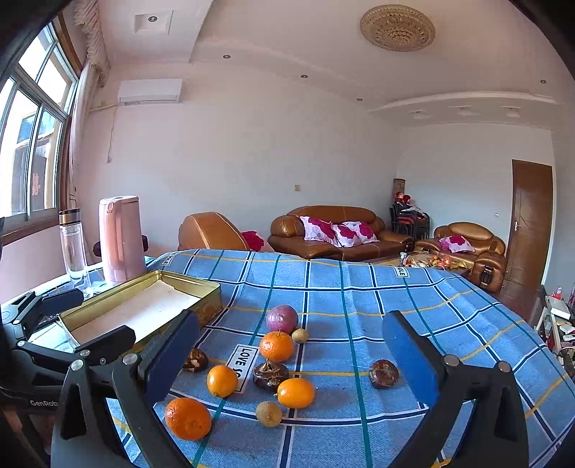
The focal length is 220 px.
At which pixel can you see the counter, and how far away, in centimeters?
[395,288], 44.9 centimeters

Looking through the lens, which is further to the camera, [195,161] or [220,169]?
[220,169]

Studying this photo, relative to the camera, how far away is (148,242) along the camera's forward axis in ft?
7.170

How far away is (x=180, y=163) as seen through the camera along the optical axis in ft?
7.177

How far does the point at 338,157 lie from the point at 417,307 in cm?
337.1

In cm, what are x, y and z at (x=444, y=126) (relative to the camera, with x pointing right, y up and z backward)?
(300.8, 235.0, -302.4)

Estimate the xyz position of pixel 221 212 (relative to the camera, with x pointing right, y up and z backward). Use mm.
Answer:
(-834, 435, -2592)

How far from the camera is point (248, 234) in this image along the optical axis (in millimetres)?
2200

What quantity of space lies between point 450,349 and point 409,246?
336.0 cm

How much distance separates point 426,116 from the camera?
3035mm

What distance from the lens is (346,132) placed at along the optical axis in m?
3.310

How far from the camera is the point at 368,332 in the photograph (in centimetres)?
33.7

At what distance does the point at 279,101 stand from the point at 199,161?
55.59 inches

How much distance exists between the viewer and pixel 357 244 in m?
2.769

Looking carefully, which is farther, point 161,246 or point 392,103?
point 392,103

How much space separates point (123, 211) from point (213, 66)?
110.08 inches

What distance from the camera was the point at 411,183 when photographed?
12.678 feet

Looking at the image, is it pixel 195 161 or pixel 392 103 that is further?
pixel 392 103
